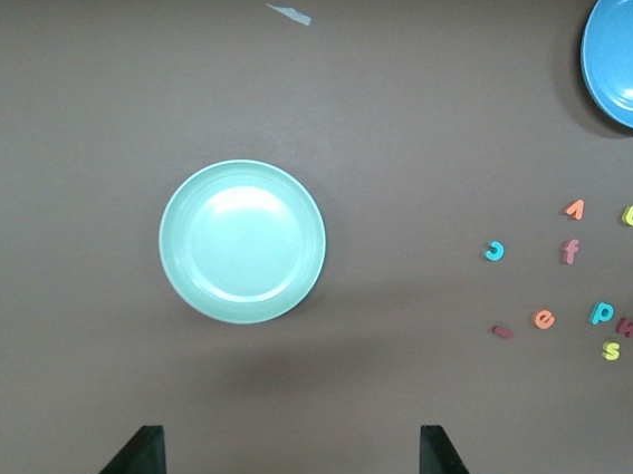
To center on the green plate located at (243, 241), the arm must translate left.
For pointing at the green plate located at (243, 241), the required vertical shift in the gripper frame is up.
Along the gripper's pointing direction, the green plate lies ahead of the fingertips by 0.381 m.
